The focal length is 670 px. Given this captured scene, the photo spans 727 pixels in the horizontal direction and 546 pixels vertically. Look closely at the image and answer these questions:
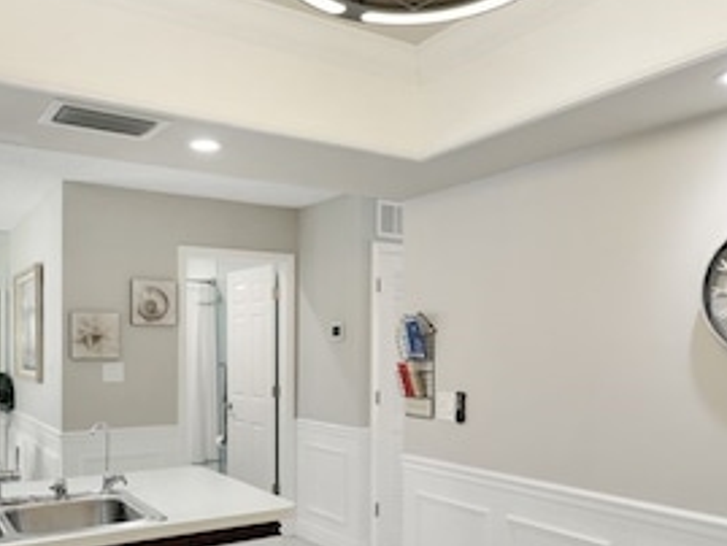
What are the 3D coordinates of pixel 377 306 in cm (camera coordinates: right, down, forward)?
(8, 26, 453)

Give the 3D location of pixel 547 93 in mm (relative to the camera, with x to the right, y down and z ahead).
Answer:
(615, -586, 2393)

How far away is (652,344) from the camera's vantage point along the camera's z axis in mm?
2416

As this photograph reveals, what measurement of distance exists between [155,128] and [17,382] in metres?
4.32

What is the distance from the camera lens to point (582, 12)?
2.32 metres

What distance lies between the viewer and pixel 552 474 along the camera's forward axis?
2700 millimetres

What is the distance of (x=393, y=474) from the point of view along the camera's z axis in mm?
4545

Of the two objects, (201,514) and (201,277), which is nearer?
(201,514)

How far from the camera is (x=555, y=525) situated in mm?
2653

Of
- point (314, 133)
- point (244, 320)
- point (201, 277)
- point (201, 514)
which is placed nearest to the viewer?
point (201, 514)

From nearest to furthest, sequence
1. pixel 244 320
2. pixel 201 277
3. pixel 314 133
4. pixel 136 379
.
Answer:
1. pixel 314 133
2. pixel 136 379
3. pixel 244 320
4. pixel 201 277

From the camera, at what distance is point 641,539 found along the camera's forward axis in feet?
7.75

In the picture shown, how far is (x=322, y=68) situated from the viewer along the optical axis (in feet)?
8.77

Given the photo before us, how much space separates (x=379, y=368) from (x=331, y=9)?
322cm

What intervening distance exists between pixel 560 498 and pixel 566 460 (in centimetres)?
15

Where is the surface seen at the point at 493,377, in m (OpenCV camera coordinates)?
(0.58, 0.49, 3.02)

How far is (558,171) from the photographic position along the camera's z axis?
284cm

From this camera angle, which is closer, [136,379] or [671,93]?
[671,93]

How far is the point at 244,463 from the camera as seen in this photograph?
5574 millimetres

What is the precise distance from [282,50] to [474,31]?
711 millimetres

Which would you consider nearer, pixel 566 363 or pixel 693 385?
pixel 693 385

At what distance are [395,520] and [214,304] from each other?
11.2ft

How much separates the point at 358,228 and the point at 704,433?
2.76m
